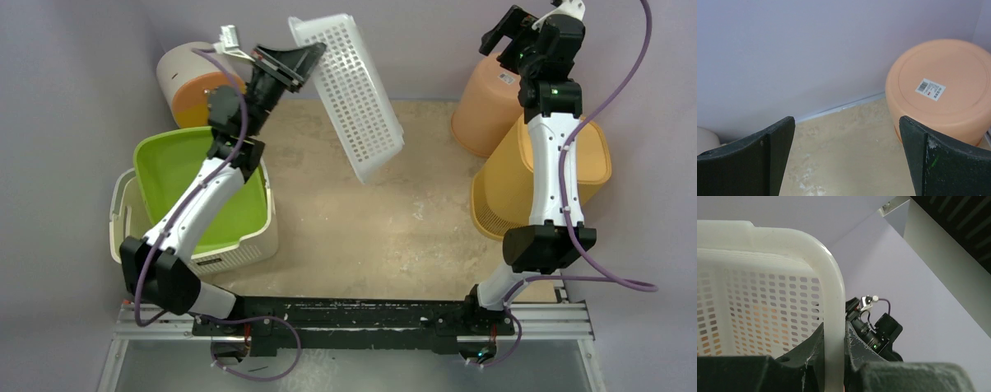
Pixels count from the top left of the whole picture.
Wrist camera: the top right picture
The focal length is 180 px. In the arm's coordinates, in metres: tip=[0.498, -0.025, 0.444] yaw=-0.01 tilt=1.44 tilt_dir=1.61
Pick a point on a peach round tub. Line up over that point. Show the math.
Peach round tub: at (945, 89)
Going straight down, the gripper lands at: (905, 178)
Gap right in the image ≈ 0.115 m
Gap up in the image ≈ 0.110 m
Image right, in the arm's axes = (cos(yaw), sin(yaw)) = (cos(-0.01), sin(-0.01)) = (1.000, -0.010)
Image up, in the arm's axes = (-sin(yaw), cos(yaw)) = (0.010, 1.000)
Move = gap right * image right + gap up * image up = 0.115 * (1.000, -0.010) + 0.110 * (0.010, 1.000) = (0.116, 0.109) m
Target = tip + move = (0.498, -0.025) + (0.116, 0.109) = (0.614, 0.084) m
Length of the move = sqrt(0.116^2 + 0.109^2) = 0.159 m
Lined up already (within 0.02 m)? 0.159 >= 0.02, so no
